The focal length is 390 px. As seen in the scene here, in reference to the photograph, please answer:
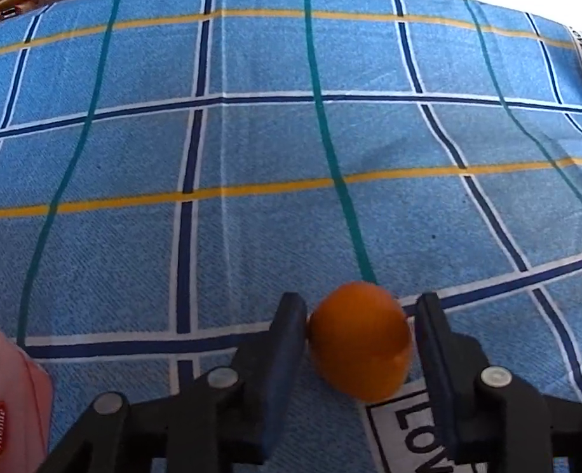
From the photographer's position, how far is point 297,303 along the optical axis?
11.9 centimetres

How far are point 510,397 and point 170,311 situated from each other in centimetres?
12.3

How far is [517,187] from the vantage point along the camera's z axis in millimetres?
202

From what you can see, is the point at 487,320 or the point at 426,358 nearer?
the point at 426,358

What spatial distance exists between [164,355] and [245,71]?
192 millimetres

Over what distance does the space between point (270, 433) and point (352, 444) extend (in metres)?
0.06

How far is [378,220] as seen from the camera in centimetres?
18.4

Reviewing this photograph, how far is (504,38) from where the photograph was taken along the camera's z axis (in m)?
0.28

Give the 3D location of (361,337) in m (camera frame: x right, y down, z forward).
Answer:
(0.020, 0.030, 0.111)

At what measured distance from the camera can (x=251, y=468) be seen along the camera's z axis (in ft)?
0.36

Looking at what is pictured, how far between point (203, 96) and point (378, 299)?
0.19m

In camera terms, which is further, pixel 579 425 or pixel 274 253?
pixel 274 253

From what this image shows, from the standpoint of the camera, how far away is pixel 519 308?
150mm

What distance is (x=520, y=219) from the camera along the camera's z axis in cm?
18.6

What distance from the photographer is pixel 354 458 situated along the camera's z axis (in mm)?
114

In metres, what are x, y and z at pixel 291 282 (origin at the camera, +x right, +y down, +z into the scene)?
(0.000, 0.019, 0.159)

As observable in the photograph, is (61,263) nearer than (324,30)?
Yes
